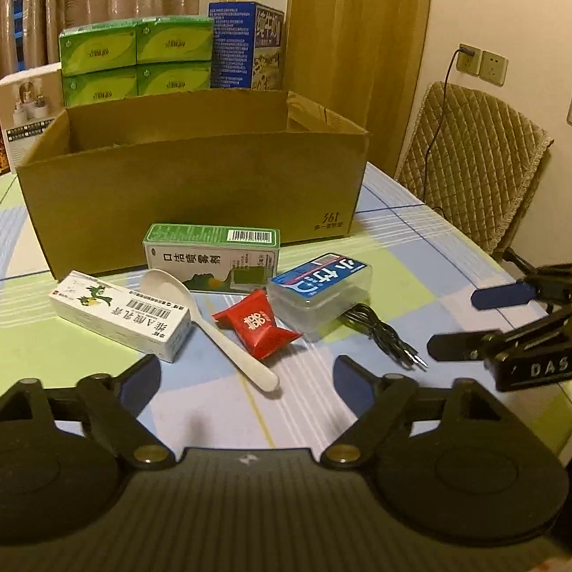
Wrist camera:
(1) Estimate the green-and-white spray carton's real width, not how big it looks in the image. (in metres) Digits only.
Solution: 0.064
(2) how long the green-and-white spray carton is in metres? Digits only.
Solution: 0.120
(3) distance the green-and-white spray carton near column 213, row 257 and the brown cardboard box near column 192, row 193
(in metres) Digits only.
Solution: 0.064
